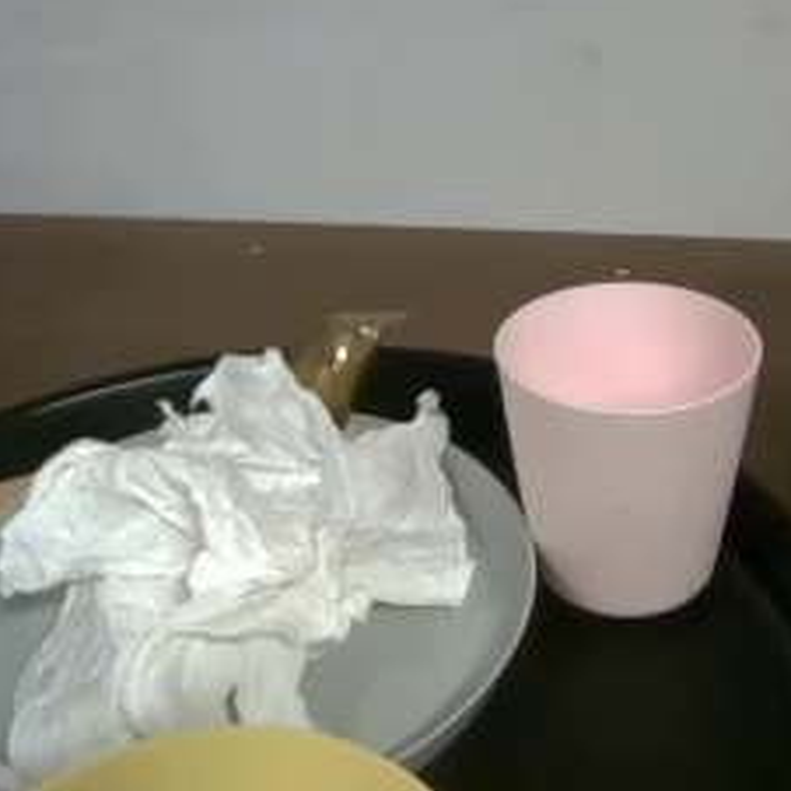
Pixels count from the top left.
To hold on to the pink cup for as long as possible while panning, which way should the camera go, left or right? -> right
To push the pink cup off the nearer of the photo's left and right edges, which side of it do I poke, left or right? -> left
